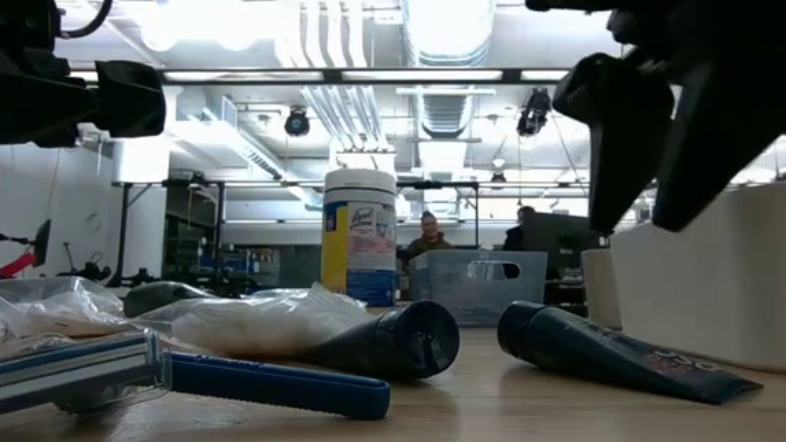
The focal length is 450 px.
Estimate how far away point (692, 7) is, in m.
0.147
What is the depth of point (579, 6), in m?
0.211
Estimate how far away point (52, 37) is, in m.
0.344
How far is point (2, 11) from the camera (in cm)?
31.0
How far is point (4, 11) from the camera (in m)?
0.311
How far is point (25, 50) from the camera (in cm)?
33.3
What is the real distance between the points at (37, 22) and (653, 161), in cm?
43.5
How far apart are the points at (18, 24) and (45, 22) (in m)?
0.018
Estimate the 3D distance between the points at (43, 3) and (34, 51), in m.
0.036
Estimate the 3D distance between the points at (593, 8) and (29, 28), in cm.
39.3
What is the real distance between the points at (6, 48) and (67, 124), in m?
0.101
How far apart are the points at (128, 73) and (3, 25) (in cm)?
7.6
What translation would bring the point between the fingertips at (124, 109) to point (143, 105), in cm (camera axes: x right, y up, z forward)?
-0.3, 1.1, 2.5
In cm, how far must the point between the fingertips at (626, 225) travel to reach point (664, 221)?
2.9
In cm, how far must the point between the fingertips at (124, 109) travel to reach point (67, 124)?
3.5
